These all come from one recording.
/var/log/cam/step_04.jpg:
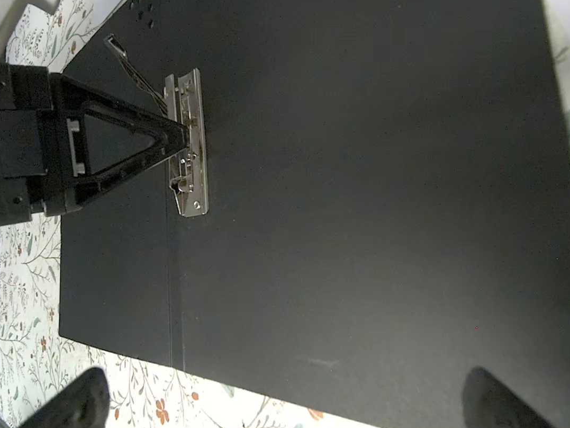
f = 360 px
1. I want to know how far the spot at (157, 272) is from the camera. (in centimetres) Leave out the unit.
29
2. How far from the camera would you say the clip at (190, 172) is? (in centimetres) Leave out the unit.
26
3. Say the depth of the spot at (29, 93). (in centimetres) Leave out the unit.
16
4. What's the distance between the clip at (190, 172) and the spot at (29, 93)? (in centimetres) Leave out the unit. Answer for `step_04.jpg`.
12
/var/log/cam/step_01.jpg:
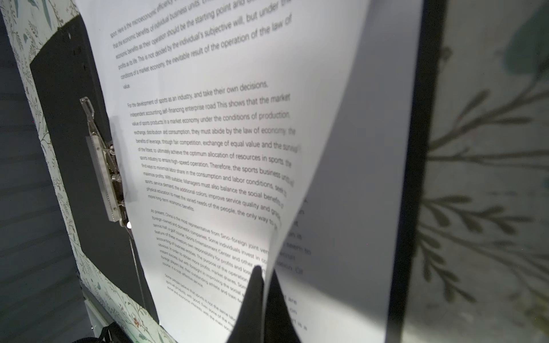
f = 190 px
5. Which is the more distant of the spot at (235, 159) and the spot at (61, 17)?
spot at (61, 17)
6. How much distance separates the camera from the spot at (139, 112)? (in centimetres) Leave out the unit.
14
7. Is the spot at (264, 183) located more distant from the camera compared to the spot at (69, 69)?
nope
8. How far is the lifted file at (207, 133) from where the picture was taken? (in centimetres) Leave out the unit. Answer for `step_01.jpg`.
11
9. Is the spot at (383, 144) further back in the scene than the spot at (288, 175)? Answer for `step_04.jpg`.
nope
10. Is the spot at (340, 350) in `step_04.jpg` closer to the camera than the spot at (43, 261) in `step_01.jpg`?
yep
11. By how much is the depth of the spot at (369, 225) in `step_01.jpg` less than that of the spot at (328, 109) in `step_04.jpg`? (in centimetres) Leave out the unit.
11
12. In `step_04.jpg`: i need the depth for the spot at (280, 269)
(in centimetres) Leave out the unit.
21
